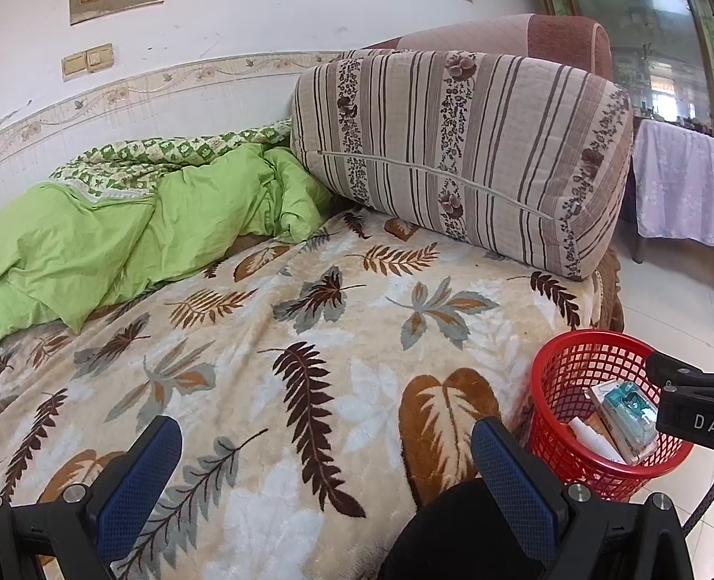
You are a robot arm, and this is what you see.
(1) Compare the depth of the surface at (537, 528) and the leaf blanket @ (273, 383); which is closer to the camera?
Solution: The surface at (537, 528)
(2) distance camera the surface at (41, 412)
Answer in centimeters.
Solution: 30.0 cm
(3) Which one is more distant from the lens: the surface at (304, 293) or the surface at (222, 208)?
Solution: The surface at (222, 208)
